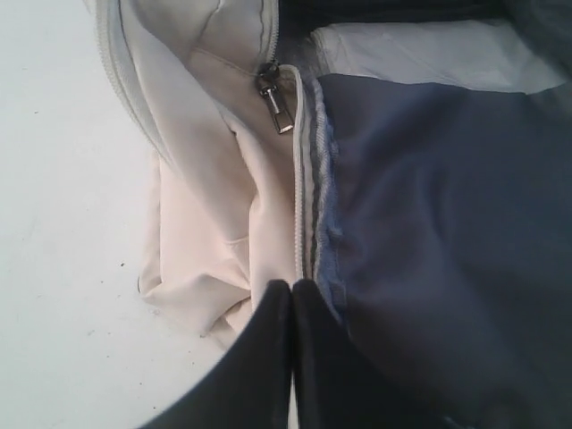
> Depth to the point at (496, 56), please.
I'd estimate 389 millimeters.
> Tell me the distance from the viewpoint to the point at (521, 344).
Depth: 192 millimeters.
> Estimate depth: the point at (96, 52).
Maybe 507 millimeters.
